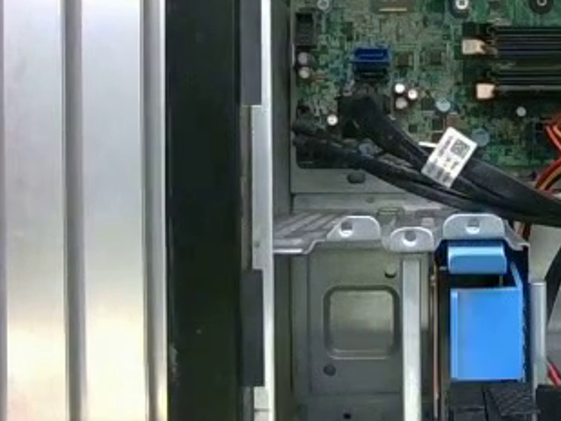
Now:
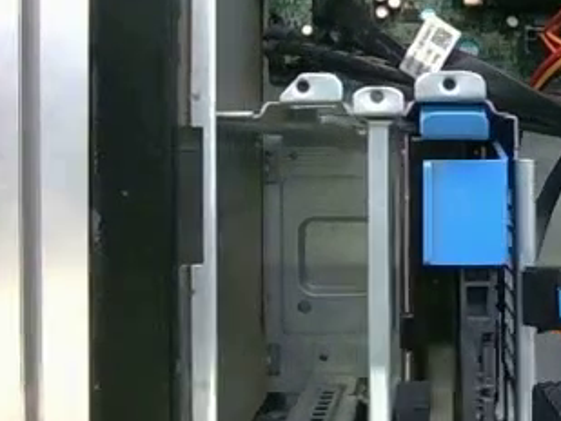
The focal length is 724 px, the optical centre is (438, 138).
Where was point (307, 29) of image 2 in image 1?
[333, 119]
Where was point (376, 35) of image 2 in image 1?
[400, 141]
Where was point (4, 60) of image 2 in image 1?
[49, 141]
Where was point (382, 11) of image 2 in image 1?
[401, 102]
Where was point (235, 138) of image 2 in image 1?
hidden
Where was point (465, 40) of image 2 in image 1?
[477, 128]
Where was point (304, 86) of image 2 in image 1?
[347, 226]
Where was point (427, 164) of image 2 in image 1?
[454, 293]
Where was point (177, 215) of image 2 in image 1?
[241, 347]
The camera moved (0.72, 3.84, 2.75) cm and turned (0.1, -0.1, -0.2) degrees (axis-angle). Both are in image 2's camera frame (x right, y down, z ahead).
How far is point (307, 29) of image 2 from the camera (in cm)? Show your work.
Same point in image 1: (333, 119)
Lens distortion: small
With the camera's turn undone = (333, 119) rotated by (-0.1, 0.1, 0.2) degrees = (334, 120)
Parallax in y = 120 - 29 = 91 px
Pixels from centre = 120 - 138 = -18 px
Depth = (focal length × move down - pixels from centre × move ahead) / parallax = (724 × 3.84 - (-18) × 2.75) / 91 = (2780.16 - (-49.5)) / 91 = 2829.66 / 91 = 31.1 cm
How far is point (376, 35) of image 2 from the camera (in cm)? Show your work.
Same point in image 1: (400, 141)
Lens distortion: small
With the camera's turn undone = (400, 141) rotated by (-0.1, 0.1, 0.2) degrees = (401, 142)
Parallax in y = 142 - 35 = 107 px
Pixels from centre = 142 - 138 = 4 px
Depth = (focal length × move down - pixels from centre × move ahead) / parallax = (724 × 3.84 - 4 × 2.75) / 107 = (2780.16 - 11) / 107 = 2769.16 / 107 = 25.9 cm
